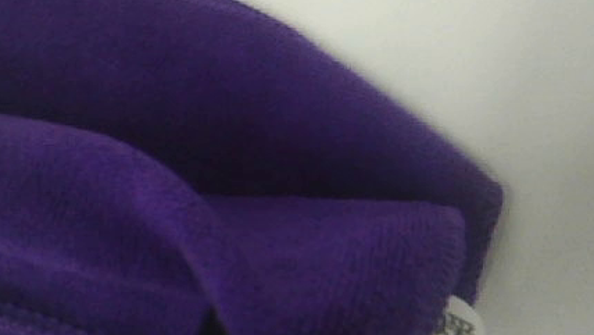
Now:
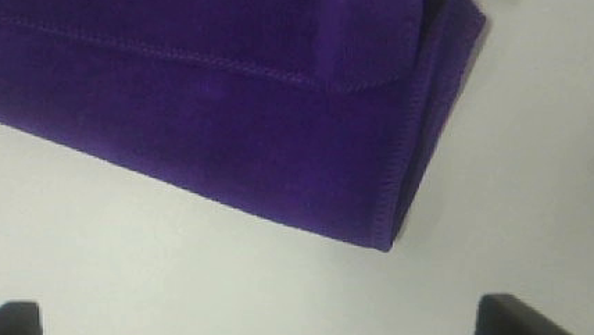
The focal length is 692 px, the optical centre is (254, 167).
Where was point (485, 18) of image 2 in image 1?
[501, 191]
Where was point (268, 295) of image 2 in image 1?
out of view
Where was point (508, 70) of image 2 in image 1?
[543, 255]
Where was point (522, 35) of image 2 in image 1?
[556, 206]
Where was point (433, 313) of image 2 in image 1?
out of view
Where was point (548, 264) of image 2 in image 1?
out of view
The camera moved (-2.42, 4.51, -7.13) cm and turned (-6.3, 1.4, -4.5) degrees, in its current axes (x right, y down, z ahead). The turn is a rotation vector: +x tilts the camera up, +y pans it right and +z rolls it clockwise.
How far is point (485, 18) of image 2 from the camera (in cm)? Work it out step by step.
Match in image 1: (501, 191)
Lens distortion: small
Without the rotation = (501, 191) rotated by (6.3, -1.4, 4.5) degrees = (483, 134)
Disparity in y = 134 - 18 = 116 px
Pixels from centre = 134 - 167 = -33 px
Depth = (focal length × move down - pixels from centre × move ahead) / disparity = (692 × 4.51 - (-33) × (-7.13)) / 116 = (3120.92 - 235.29) / 116 = 2885.63 / 116 = 24.9 cm
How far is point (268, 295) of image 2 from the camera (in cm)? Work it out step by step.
Match in image 1: out of view, so can't triangulate
Depth ≈ 28.6 cm
